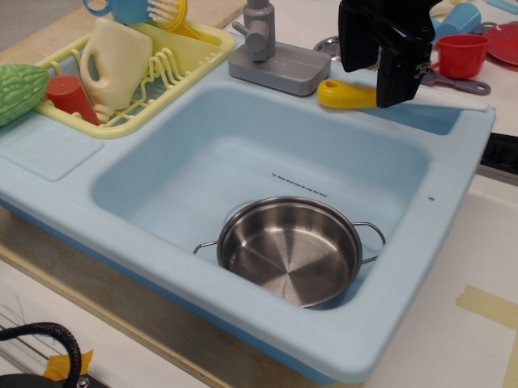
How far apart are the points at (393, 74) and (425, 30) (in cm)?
3.3
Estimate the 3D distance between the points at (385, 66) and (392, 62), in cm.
0.8
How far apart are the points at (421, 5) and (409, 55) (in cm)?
3.4
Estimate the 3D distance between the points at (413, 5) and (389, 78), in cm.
4.8
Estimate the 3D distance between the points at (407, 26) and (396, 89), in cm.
5.0
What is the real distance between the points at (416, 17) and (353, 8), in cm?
6.0
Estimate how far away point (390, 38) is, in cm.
32.2
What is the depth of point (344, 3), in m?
0.351
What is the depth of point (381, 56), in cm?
31.8
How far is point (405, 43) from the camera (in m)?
0.304
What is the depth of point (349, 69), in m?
0.382
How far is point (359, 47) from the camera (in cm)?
37.0
